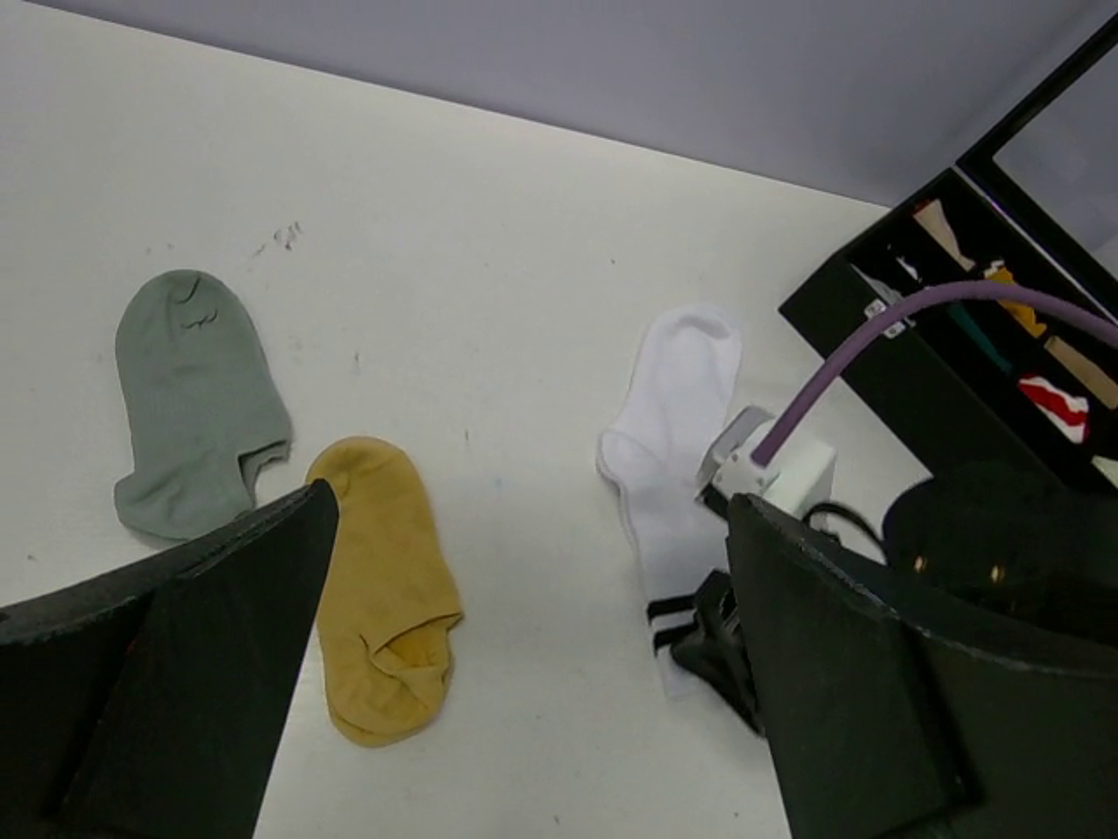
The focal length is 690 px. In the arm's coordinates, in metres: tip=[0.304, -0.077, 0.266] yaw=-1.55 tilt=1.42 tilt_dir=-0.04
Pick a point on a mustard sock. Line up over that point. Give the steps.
Mustard sock: at (390, 607)
Spot straight below the gripper: (385, 685)
Gap right in the image ≈ -0.003 m
Gap up in the image ≈ 0.040 m
Image right, in the arm's axes = (cos(yaw), sin(yaw)) = (cos(-1.55), sin(-1.55)) = (0.021, -1.000)
Image up, in the arm's axes = (-sin(yaw), cos(yaw)) = (1.000, 0.021)
Move = gap right × image right + gap up × image up = -0.003 × (0.021, -1.000) + 0.040 × (1.000, 0.021) = (0.040, 0.004) m
Goal = tip + move = (0.304, -0.077) + (0.040, 0.004) = (0.344, -0.073) m
Length of the move = √(0.040² + 0.004²) = 0.040 m
Lined up before moving (within 0.02 m)? 0.040 ≥ 0.02, so no
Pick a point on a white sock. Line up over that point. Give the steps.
White sock: at (676, 402)
Spot straight below the gripper: (385, 685)
Gap right in the image ≈ 0.185 m
Gap up in the image ≈ 0.211 m
Image right, in the arm's axes = (cos(yaw), sin(yaw)) = (cos(-1.55), sin(-1.55)) = (0.021, -1.000)
Image up, in the arm's axes = (-sin(yaw), cos(yaw)) = (1.000, 0.021)
Move = gap right × image right + gap up × image up = 0.185 × (0.021, -1.000) + 0.211 × (1.000, 0.021) = (0.215, -0.181) m
Goal = tip + move = (0.304, -0.077) + (0.215, -0.181) = (0.519, -0.258) m
Length of the move = √(0.215² + (-0.181)²) = 0.281 m
Lined up before moving (within 0.02 m)? 0.281 ≥ 0.02, so no
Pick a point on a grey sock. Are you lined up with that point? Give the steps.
Grey sock: at (207, 418)
Spot straight below the gripper: (385, 685)
Gap right in the image ≈ -0.117 m
Gap up in the image ≈ 0.132 m
Image right, in the arm's axes = (cos(yaw), sin(yaw)) = (cos(-1.55), sin(-1.55)) = (0.021, -1.000)
Image up, in the arm's axes = (-sin(yaw), cos(yaw)) = (1.000, 0.021)
Move = gap right × image right + gap up × image up = -0.117 × (0.021, -1.000) + 0.132 × (1.000, 0.021) = (0.130, 0.120) m
Goal = tip + move = (0.304, -0.077) + (0.130, 0.120) = (0.434, 0.043) m
Length of the move = √(0.130² + 0.120²) = 0.177 m
Lined up (within 0.02 m)? 0.177 ≥ 0.02, so no
